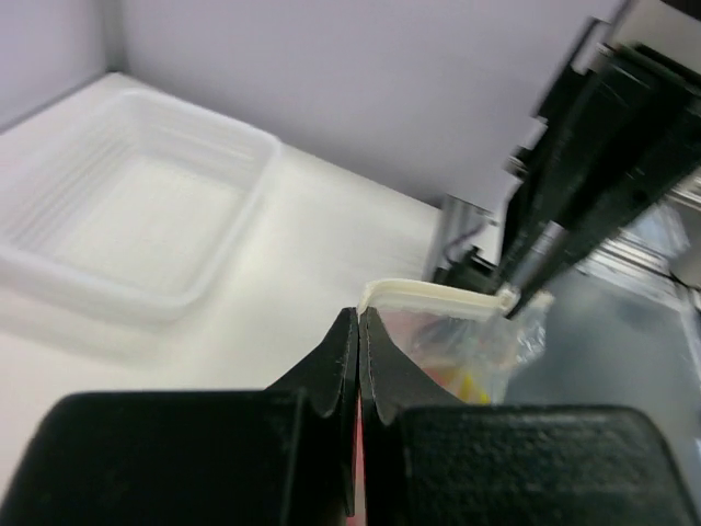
| farther from camera (point (160,352) vs point (305,60)) | point (305,60) |
| point (490,121) camera distance (cm) | 74 |
| est. distance point (305,60) to point (679,339) (cm) | 86 |
| depth to point (657,487) (cm) | 3 |
| point (274,316) z-depth (cm) | 59 |
| farther one between point (36,225) and point (679,339) | point (679,339) |
